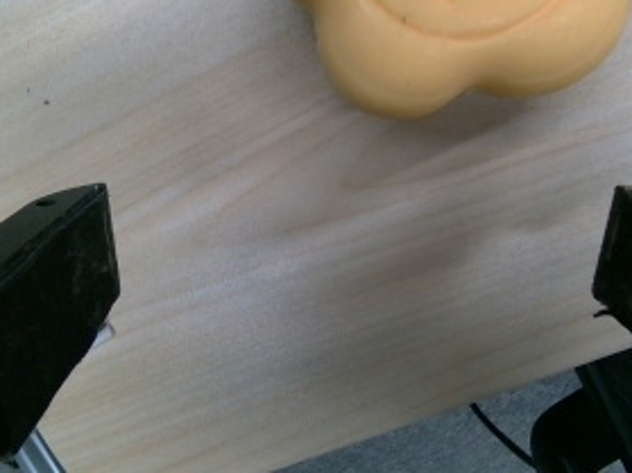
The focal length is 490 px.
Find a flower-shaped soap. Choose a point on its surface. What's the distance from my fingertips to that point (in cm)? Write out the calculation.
Where the fingertips would meet: pixel (366, 229), depth ≈ 11.2 cm
Flower-shaped soap: pixel (456, 12), depth ≈ 7.6 cm
Ahead = object depth - fingertip depth = 7.6 - 11.2 = -3.6 cm
Right of the fingertips ≈ 1.1 cm
Down from the fingertips ≈ -3.6 cm
Total distance = sqrt(ahead^2 + right^2 + down^2) = sqrt((-3.6)^2 + 1.1^2 + (-3.6)^2) = 5.2 cm
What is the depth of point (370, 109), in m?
0.087
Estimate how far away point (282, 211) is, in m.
0.124
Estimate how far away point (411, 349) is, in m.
0.131
